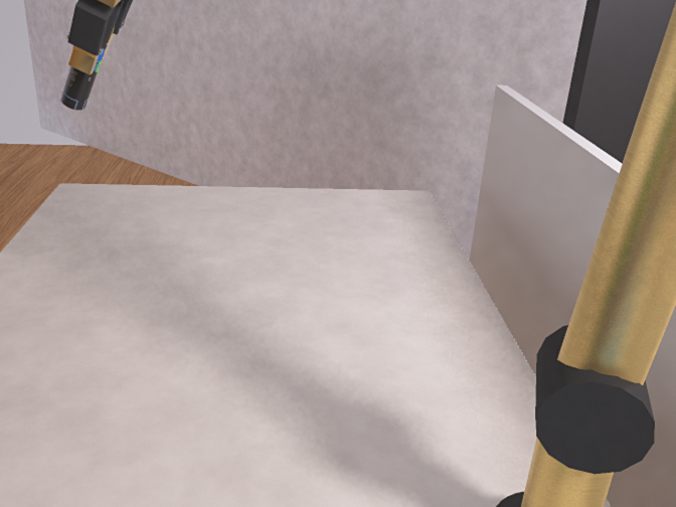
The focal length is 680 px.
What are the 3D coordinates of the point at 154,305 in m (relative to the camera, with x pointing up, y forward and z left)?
(-0.066, 0.862, 0.235)

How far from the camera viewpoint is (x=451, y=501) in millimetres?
593

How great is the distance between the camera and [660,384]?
0.711m

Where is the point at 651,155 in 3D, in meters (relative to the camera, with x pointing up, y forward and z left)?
(0.053, 0.382, -0.170)

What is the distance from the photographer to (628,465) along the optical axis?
44.2cm

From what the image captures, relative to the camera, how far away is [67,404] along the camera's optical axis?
67.4 centimetres

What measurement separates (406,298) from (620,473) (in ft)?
1.051

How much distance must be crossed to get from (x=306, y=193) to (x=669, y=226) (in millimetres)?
911

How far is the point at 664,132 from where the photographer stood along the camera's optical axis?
373mm

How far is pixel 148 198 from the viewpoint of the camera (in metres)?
1.198

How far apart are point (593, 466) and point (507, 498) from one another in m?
0.123

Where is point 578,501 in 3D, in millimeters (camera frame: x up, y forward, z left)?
(-169, 477, -164)

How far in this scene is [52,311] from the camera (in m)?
0.834

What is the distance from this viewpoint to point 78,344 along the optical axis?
77.2cm

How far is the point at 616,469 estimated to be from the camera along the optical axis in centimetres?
44.5

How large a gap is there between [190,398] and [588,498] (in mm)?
390

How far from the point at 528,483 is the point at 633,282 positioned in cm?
18.5

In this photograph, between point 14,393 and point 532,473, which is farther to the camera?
point 14,393

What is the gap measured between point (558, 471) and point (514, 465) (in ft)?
0.563
